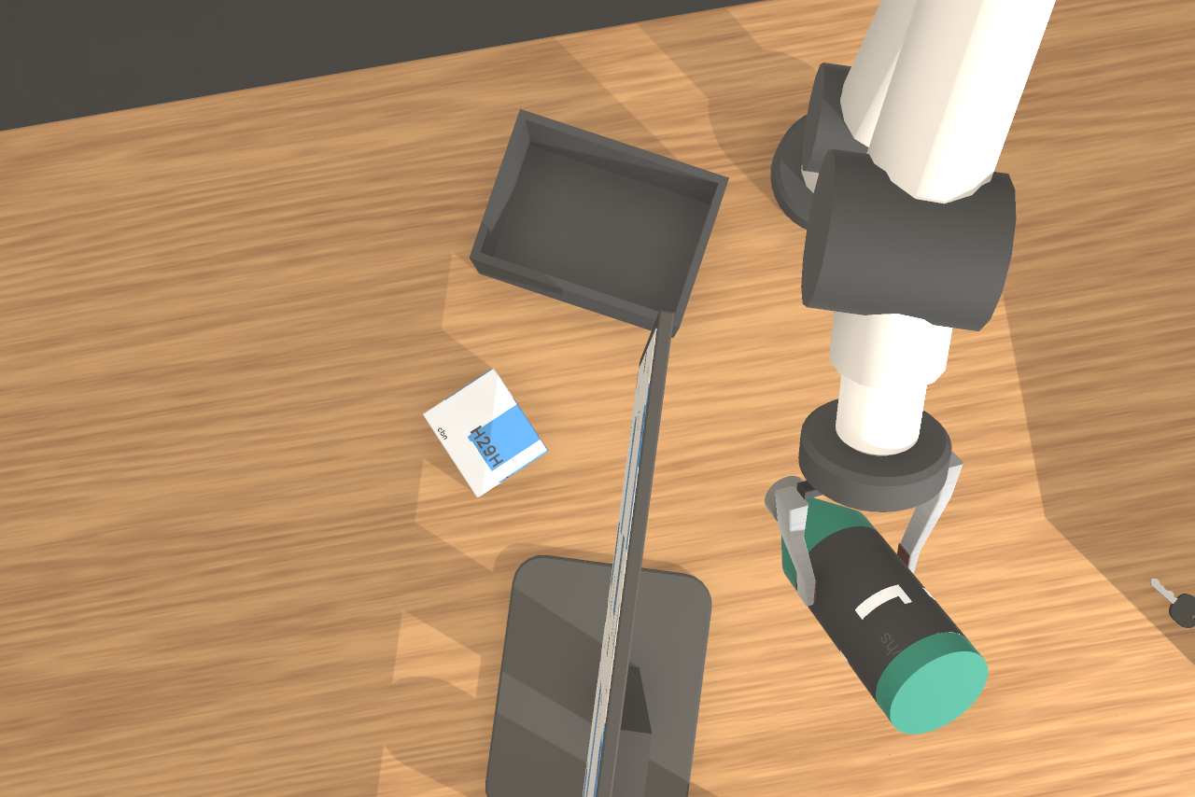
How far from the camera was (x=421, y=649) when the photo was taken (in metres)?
1.11

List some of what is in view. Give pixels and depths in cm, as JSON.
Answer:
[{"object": "bin", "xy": [597, 222], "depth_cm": 112.5}, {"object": "bottle", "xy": [884, 620], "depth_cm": 72.5}]

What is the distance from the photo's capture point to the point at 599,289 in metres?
1.12

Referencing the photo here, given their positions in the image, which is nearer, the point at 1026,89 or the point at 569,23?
the point at 1026,89

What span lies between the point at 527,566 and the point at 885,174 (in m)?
0.58

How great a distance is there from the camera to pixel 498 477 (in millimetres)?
1091

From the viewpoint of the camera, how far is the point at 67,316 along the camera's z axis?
112.5cm

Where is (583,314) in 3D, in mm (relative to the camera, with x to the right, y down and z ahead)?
(-12, -72, 1124)

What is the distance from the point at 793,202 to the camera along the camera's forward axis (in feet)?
3.59

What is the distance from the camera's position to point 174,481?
44.01 inches

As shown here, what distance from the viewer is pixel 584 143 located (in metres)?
1.06

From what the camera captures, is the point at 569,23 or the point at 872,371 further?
the point at 569,23

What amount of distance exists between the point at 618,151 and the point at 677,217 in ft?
0.34

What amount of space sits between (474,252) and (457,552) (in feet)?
0.85

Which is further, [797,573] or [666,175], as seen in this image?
[666,175]

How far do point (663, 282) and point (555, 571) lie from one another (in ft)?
0.86

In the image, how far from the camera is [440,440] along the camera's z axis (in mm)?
1093

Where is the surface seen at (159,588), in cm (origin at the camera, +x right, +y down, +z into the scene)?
(-37.3, 16.2, 111.3)
